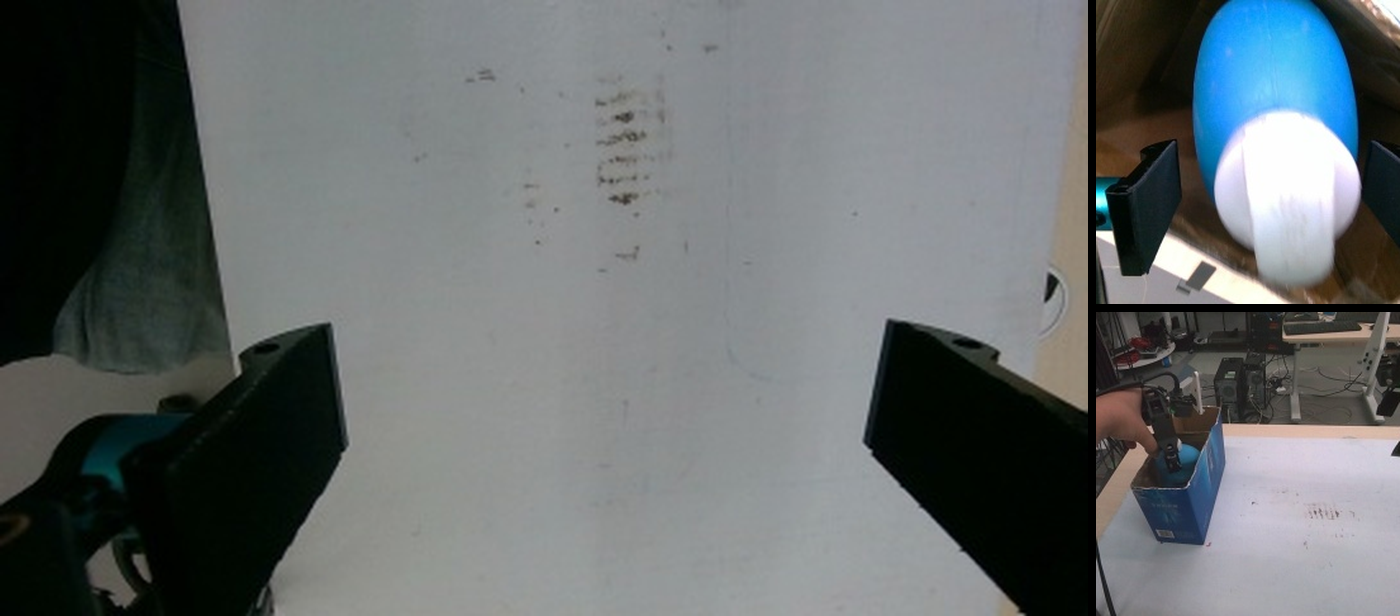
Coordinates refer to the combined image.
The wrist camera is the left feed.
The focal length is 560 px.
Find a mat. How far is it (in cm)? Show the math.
Position in the image: (716, 387)
Opposite edges: (228, 308), (1040, 308)
Apparent size = 1040 − 228 = 812 px
Real size ≈ 50.4 cm
Depth = focal length × real size / apparent size = 560 × 50.4 / 812 = 34.8 cm
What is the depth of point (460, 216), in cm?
32.4
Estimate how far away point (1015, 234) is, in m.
0.342
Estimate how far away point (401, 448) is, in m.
0.352
